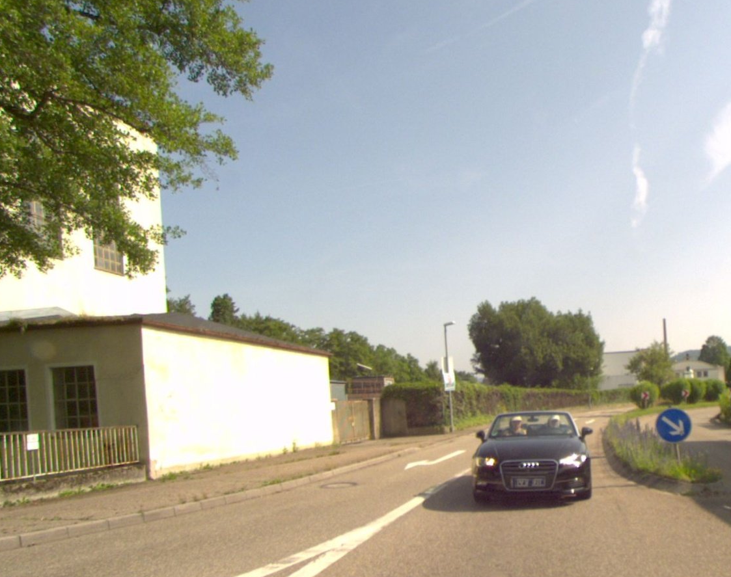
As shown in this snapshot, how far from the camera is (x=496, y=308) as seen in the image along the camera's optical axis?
69.9 metres

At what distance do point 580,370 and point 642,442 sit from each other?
6173 centimetres

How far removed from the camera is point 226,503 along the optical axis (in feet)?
33.7

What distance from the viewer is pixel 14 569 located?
7155 millimetres

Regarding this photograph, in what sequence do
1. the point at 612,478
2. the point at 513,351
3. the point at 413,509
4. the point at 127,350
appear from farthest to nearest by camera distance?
the point at 513,351
the point at 127,350
the point at 612,478
the point at 413,509

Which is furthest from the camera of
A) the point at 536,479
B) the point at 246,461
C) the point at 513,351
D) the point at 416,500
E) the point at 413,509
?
the point at 513,351

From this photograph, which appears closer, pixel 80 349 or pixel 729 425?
pixel 80 349

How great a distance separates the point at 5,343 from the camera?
48.8 feet

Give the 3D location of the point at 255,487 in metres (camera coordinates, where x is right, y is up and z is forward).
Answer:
(-2.06, -3.93, 12.06)

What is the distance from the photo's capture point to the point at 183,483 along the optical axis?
13.7 m

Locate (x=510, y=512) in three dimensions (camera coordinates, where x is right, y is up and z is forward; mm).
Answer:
(2047, -3169, 7892)

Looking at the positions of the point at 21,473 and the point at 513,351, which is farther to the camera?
the point at 513,351

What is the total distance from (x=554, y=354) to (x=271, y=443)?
161 ft

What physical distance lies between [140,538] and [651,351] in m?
43.3

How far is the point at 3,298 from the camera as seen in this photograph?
63.6 ft

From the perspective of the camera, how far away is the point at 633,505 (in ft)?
25.0

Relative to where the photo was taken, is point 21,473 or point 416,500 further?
point 21,473

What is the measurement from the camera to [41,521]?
376 inches

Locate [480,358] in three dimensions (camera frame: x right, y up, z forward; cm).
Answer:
(1453, -845, 7271)

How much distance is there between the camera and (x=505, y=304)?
70353mm

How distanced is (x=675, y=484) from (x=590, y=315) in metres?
62.7

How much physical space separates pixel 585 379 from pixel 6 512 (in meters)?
71.1

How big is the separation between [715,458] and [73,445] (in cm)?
1428
